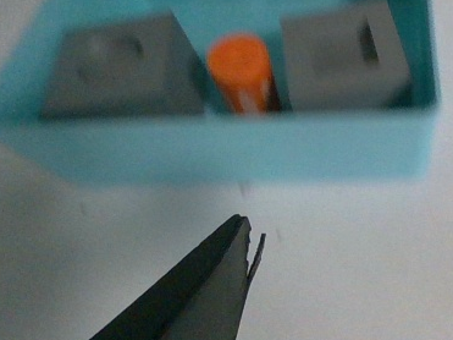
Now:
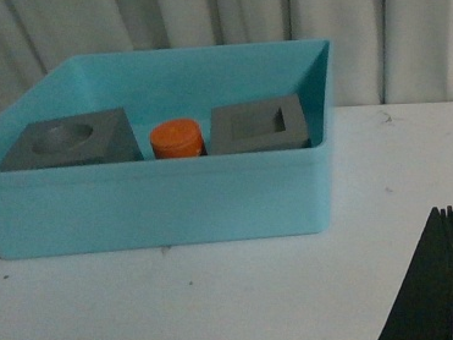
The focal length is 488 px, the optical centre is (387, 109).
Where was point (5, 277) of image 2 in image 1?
[81, 208]
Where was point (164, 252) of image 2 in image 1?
[243, 192]
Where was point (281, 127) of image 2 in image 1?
[371, 54]
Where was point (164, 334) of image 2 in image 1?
[257, 295]
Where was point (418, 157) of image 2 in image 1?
out of view
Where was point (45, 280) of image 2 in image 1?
[123, 216]
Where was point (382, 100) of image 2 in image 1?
out of view
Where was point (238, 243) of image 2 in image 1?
[323, 184]
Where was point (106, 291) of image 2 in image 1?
[189, 236]
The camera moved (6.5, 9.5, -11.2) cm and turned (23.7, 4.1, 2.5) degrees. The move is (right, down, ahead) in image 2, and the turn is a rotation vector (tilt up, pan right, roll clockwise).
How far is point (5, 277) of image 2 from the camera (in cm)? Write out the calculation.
Match in image 1: (81, 208)
Lens distortion: too large to triangulate
Estimated depth ≈ 42.6 cm
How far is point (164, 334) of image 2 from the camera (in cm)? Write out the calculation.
Match in image 1: (257, 295)
Lens distortion: small
Without the rotation = (257, 295) rotated by (-23.7, -4.1, -2.5) degrees = (186, 610)
Shift in y = 610 - 334 = 276 px
Pixels from centre = 610 - 109 = 501 px
Depth = (focal length * move down - pixels from centre * move ahead) / shift = (488 * 9.5 - 501 * (-11.2)) / 276 = (4636 - (-5611.2)) / 276 = 10247.2 / 276 = 37.1 cm
